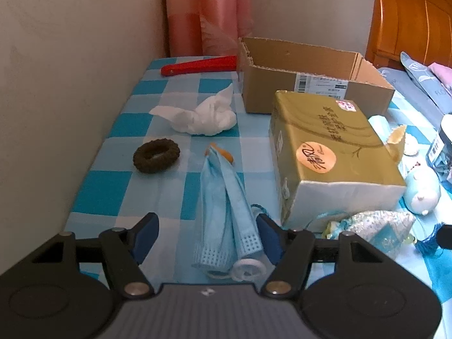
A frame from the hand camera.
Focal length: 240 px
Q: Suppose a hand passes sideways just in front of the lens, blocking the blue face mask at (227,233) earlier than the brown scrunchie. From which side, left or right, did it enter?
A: right
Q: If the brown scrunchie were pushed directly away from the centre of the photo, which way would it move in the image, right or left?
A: left
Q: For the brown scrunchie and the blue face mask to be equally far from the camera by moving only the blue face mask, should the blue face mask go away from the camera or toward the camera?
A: away from the camera
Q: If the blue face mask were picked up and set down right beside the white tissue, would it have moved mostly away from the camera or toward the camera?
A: away from the camera
